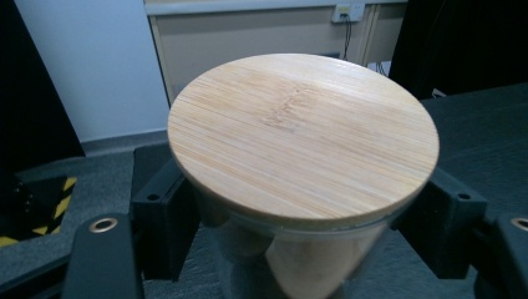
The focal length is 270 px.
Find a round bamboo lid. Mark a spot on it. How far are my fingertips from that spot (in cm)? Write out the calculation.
Where the fingertips would meet: pixel (287, 167), depth ≈ 11.4 cm
Round bamboo lid: pixel (303, 137), depth ≈ 6.9 cm
Forward = object depth - fingertip depth = 6.9 - 11.4 = -4.5 cm
Right of the fingertips ≈ 0.0 cm
Down from the fingertips ≈ -1.1 cm
Straight-line distance = √(forward² + right² + down²) = √((-4.5)² + 0.0² + (-1.1)²) = 4.6 cm
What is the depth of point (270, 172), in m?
0.061
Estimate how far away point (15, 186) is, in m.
1.149
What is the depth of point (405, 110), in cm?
7.7
